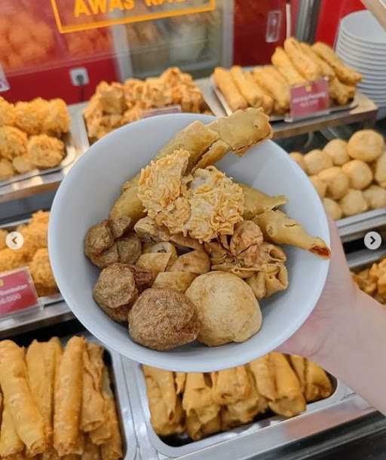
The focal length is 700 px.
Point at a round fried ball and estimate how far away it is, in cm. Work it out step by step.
Position in the image: (225, 308)
Edge pixels: (202, 274), (245, 340)
Apparent size = √((245 - 202)² + (340 - 274)²) = 79 px
Actual size ≈ 4.9 cm
Depth = focal length · actual size / apparent size = 700 · 4.9 / 79 = 43.4 cm
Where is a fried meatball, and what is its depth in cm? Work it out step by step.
Position in the image: (163, 320)
Edge pixels: (129, 316), (198, 323)
Apparent size = √((198 - 129)² + (323 - 316)²) = 69 px
Actual size ≈ 4.3 cm
Depth = focal length · actual size / apparent size = 700 · 4.3 / 69 = 43.6 cm
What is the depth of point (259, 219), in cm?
47.5
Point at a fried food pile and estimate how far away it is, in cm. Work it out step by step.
Position in the image: (195, 242)
Edge pixels: (145, 344), (256, 108)
Apparent size = √((256 - 145)² + (344 - 108)²) = 261 px
Actual size ≈ 16.8 cm
Depth = focal length · actual size / apparent size = 700 · 16.8 / 261 = 45.1 cm
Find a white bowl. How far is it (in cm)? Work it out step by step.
Position in the image: (102, 193)
Edge pixels: (55, 202), (324, 281)
Apparent size = √((324 - 55)² + (281 - 202)²) = 280 px
Actual size ≈ 18.5 cm
Depth = focal length · actual size / apparent size = 700 · 18.5 / 280 = 46.2 cm
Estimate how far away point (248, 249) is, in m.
0.45
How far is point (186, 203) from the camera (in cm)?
44.8
